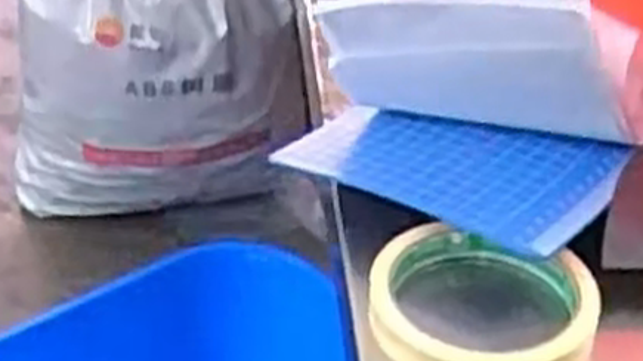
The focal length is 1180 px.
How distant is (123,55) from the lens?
150.9cm

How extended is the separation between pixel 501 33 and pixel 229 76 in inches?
42.07

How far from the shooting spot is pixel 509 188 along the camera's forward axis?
1.866 ft

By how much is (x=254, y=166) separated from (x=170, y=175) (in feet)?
0.399

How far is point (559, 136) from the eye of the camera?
22.52 inches

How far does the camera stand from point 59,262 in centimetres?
166.2

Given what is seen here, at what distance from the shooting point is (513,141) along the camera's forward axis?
583 millimetres

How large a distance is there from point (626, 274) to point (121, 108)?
113.0 centimetres

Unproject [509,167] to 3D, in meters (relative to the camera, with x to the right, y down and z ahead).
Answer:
(0.091, -0.006, 0.576)

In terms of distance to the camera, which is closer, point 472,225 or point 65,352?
point 472,225

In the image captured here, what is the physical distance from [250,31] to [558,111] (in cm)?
103.3

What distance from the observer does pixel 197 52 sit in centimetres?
150.0

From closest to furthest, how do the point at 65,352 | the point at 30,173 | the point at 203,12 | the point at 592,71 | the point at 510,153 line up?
the point at 592,71 → the point at 510,153 → the point at 65,352 → the point at 203,12 → the point at 30,173

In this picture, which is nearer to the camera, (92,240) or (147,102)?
(147,102)

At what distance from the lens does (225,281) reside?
1.369 m

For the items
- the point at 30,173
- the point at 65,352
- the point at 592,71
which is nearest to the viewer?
the point at 592,71

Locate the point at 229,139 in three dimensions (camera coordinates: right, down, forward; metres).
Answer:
(-0.126, -0.056, 1.613)

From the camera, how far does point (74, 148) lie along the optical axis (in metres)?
1.641

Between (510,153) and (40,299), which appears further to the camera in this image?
(40,299)

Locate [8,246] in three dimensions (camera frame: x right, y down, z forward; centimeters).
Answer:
(-44.0, 9.2, 164.1)

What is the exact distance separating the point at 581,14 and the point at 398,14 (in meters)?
0.086

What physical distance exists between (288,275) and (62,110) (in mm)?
432

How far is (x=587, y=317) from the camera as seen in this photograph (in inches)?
18.99
